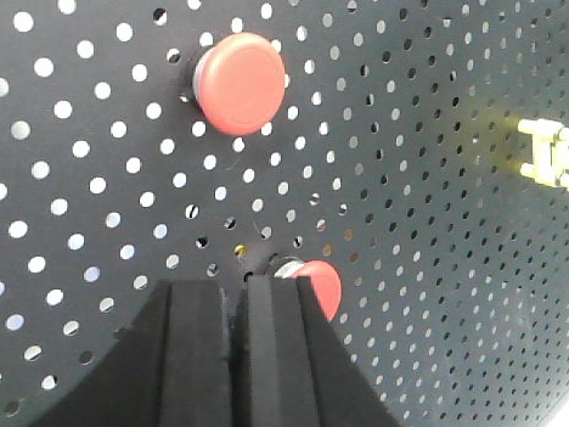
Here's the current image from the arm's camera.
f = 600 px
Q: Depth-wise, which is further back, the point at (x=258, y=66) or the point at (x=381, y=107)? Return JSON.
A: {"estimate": "point at (x=381, y=107)"}
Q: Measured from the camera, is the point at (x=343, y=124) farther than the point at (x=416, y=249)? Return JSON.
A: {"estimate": false}
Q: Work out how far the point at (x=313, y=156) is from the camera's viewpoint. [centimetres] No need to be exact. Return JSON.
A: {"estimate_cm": 29}
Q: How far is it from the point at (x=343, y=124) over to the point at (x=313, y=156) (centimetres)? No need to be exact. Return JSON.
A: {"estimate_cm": 2}
